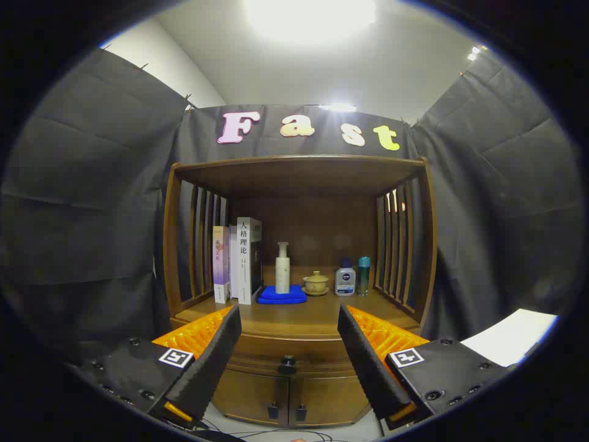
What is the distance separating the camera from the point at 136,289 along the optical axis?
0.672 m

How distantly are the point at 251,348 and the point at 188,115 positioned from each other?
1.726m

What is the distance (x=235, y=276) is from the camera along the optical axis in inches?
20.17

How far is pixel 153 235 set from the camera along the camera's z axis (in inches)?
33.30

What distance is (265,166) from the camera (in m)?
0.389

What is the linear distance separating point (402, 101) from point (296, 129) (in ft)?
8.034

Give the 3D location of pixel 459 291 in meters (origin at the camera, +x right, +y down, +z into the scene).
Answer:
(0.846, 0.400, 0.697)

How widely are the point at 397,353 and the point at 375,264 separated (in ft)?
2.097

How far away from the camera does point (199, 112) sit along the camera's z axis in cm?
125.9

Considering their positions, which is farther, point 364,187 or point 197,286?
point 364,187

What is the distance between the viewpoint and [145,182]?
2.770 ft

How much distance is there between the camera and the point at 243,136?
1.242m

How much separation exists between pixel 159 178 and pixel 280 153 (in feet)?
2.551

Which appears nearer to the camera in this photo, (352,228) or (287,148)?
(352,228)

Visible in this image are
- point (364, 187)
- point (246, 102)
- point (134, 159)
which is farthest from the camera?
point (246, 102)

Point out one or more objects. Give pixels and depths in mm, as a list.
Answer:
- white pump bottle (282, 268): 574 mm
- blue cloth (274, 298): 504 mm
- small lidded cup (316, 283): 569 mm
- countertop stand books (240, 261): 494 mm
- wooden cabinet (298, 184): 531 mm
- dark round knob (287, 364): 289 mm

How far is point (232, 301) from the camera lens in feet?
1.613

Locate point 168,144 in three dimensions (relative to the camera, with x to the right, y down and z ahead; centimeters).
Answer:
(-84.2, -60.0, 106.5)
